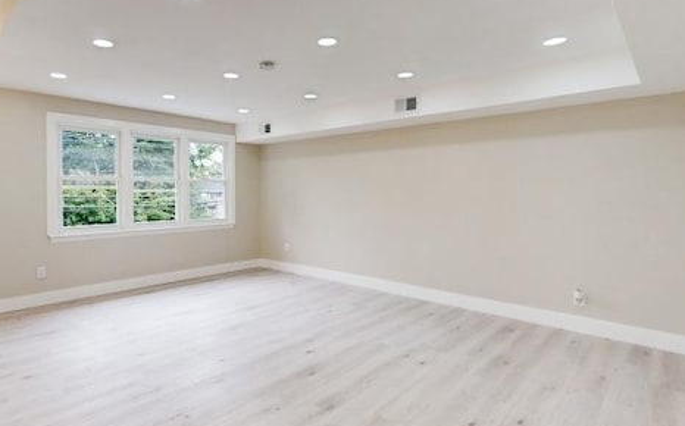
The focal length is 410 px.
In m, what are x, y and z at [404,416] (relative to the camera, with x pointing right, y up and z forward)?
(0.37, -1.21, 2.56)

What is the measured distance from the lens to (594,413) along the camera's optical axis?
263 centimetres

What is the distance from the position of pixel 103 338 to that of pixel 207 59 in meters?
2.64

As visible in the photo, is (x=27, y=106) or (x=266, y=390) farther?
(x=27, y=106)

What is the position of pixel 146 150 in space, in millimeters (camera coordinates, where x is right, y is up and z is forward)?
(-2771, 890, 5671)

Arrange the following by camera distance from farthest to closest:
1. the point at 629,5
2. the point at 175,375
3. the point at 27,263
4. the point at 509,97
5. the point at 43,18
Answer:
the point at 27,263 → the point at 509,97 → the point at 175,375 → the point at 43,18 → the point at 629,5

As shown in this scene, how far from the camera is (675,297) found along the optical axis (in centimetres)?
366

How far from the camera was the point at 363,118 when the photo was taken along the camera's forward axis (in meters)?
5.01

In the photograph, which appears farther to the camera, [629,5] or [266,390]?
[266,390]

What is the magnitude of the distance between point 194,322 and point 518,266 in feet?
11.2

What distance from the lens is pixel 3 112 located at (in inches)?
170

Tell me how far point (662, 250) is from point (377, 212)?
119 inches

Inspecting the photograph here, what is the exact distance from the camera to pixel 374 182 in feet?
18.5

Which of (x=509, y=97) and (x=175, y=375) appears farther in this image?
(x=509, y=97)

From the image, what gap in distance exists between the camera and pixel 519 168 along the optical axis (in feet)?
14.6

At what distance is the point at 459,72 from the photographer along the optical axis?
3.86 metres

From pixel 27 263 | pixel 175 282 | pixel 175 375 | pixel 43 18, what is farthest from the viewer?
pixel 175 282

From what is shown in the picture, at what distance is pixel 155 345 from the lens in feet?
11.6

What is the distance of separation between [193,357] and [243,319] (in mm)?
981

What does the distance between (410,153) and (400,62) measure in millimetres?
1877

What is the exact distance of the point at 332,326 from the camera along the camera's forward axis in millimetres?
4144

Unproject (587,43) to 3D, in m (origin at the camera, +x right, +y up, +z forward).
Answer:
(1.85, 1.29, 3.11)

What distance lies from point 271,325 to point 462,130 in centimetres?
305
